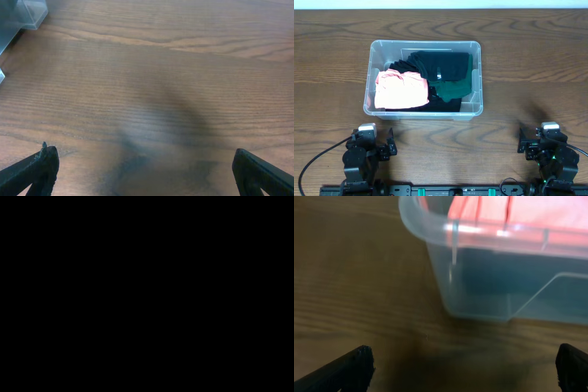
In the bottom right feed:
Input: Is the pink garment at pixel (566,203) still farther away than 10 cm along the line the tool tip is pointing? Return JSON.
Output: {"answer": false}
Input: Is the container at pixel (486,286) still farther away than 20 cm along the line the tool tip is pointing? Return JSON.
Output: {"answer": false}
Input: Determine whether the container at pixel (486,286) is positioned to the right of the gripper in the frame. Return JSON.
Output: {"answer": true}
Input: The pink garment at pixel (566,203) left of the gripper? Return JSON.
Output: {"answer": false}
